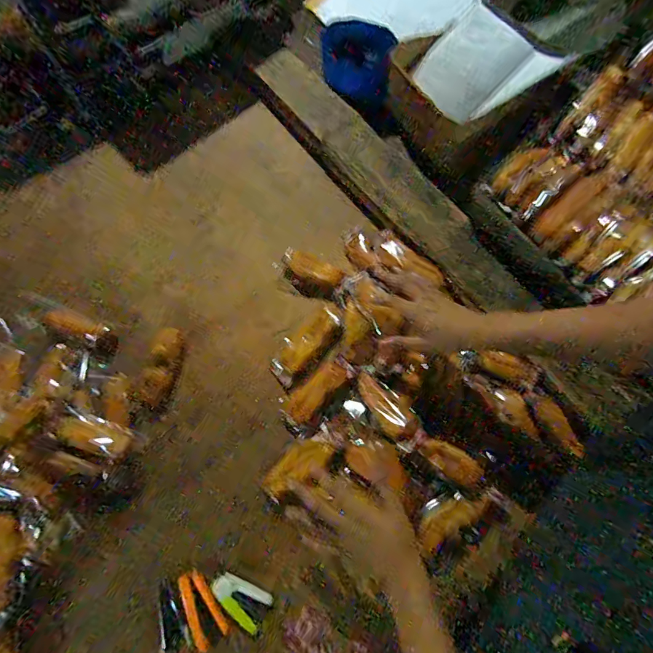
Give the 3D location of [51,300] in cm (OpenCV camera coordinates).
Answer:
(-47.9, -4.6, 67.4)

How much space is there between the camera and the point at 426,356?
66.1 cm

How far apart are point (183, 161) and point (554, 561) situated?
0.920m

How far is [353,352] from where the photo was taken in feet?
2.213

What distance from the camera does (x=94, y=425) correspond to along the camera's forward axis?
622 mm

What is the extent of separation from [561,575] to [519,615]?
7.7cm

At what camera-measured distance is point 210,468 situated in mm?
611

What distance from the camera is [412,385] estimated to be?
64.8 centimetres

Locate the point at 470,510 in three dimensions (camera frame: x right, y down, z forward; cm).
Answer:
(21.2, 26.9, 56.7)

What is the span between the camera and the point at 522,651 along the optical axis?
455 mm

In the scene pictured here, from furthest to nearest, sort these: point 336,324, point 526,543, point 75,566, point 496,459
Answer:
point 336,324, point 496,459, point 526,543, point 75,566

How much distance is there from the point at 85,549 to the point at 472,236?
75.9 centimetres

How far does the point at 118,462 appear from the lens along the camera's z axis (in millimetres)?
610

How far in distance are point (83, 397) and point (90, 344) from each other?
100 millimetres

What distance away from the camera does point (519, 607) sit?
488 mm

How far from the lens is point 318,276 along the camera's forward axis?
0.721 metres

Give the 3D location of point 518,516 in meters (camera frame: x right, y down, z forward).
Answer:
(0.277, 0.273, 0.556)

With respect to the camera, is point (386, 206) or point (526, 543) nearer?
point (526, 543)

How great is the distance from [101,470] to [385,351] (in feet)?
1.595

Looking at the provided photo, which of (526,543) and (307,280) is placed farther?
(307,280)

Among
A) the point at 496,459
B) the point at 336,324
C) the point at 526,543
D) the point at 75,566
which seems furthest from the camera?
the point at 336,324

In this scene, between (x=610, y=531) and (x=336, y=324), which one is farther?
(x=336, y=324)

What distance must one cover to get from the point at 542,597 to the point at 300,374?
456 millimetres
